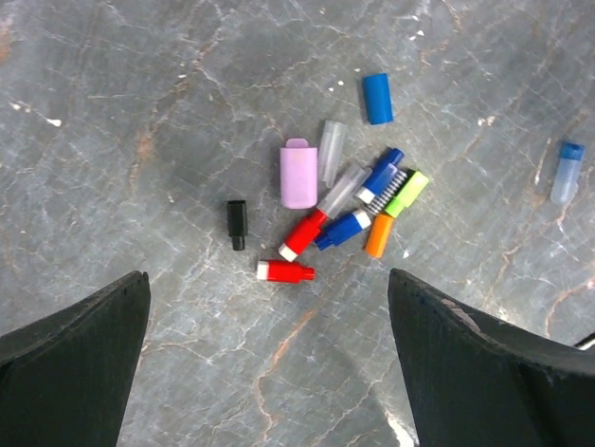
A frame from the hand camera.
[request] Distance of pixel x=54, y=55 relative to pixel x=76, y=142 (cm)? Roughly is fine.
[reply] 5 cm
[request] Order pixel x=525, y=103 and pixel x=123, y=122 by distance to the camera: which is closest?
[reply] pixel x=123, y=122
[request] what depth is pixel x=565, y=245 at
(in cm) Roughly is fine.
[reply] 33 cm
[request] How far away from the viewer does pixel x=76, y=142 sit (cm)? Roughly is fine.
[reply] 25 cm
